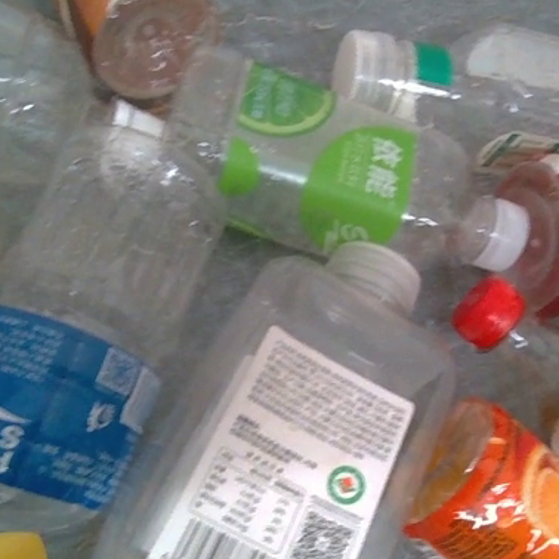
Q1. Suppose the image is mirrored across its horizontal midline. Is the orange-red label at 524,524 then left or right of centre? Format: JSON
A1. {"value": "right"}

Q2. If the arm is centered on the orange-red label at 524,524 and needs to be centered on the white barcode label at 263,531, does it move right or left in the camera view? Format: JSON
A2. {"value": "left"}

Q3. If a tool must reach the white barcode label at 263,531 from the side not facing the white-labelled bottle at 516,93, is that left or right, from the camera's view? Format: JSON
A3. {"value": "left"}

Q4. If the robot's rightward approach in the camera view was meant to end in line with the white-labelled bottle at 516,93, which error did it make, stopped short or overshot? Format: JSON
A4. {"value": "stopped short"}

